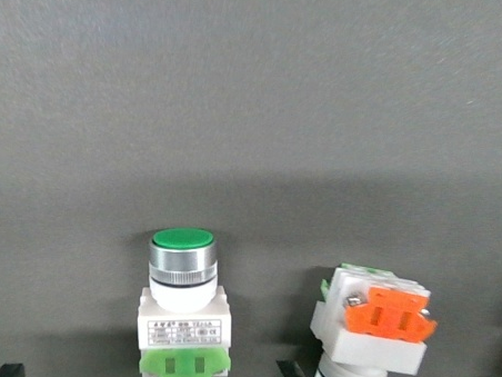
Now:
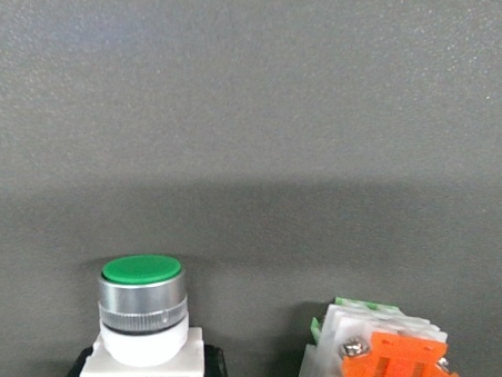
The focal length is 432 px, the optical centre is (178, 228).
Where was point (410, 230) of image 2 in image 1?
[404, 209]
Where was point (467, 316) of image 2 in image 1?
[449, 280]
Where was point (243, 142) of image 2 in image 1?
[270, 137]
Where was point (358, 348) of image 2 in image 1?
[358, 300]
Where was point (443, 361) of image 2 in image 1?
[425, 312]
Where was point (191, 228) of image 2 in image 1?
[227, 205]
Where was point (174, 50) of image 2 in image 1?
[217, 63]
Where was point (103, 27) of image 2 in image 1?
[162, 44]
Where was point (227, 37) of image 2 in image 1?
[259, 53]
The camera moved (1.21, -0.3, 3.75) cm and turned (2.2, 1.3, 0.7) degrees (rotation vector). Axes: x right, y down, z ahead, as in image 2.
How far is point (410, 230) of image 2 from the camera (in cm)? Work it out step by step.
In image 1: (404, 209)
Lens distortion: small
Corrected for the turn = (404, 209) rotated by (-2.2, -1.3, -0.7) degrees = (391, 223)
Shift in x = 391 - 410 = -19 px
Pixels from centre = 391 - 178 = 213 px
Depth = (focal length * move right - pixels from centre * move ahead) / shift = (432 * 1.21 - 213 * 3.75) / (-19) = (522.72 - 798.75) / (-19) = -276.03 / (-19) = 14.5 cm
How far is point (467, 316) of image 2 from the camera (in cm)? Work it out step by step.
In image 1: (449, 280)
Lens distortion: small
Corrected for the turn = (449, 280) rotated by (-2.2, -1.3, -0.7) degrees = (438, 293)
Shift in x = 438 - 467 = -29 px
Pixels from centre = 438 - 178 = 260 px
Depth = (focal length * move right - pixels from centre * move ahead) / shift = (432 * 1.21 - 260 * 3.75) / (-29) = (522.72 - 975) / (-29) = -452.28 / (-29) = 15.6 cm
